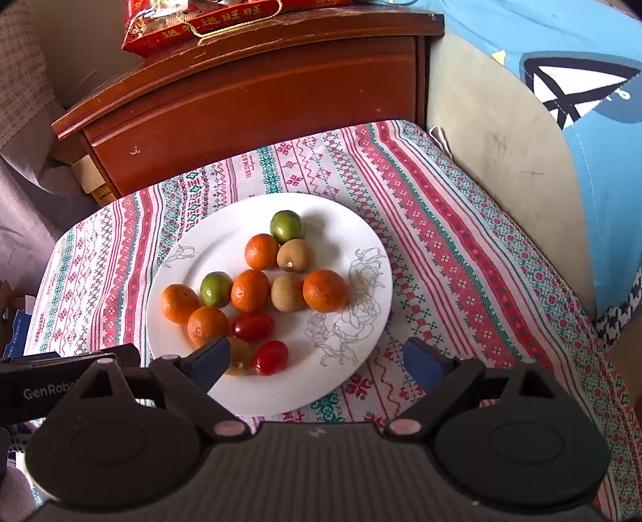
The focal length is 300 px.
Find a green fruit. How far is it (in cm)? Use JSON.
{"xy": [286, 225], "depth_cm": 24.0}
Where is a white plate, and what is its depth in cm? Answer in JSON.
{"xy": [328, 347], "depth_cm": 19.6}
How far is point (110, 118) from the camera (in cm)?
26.3
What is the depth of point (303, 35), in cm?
23.9
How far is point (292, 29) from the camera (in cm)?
23.1
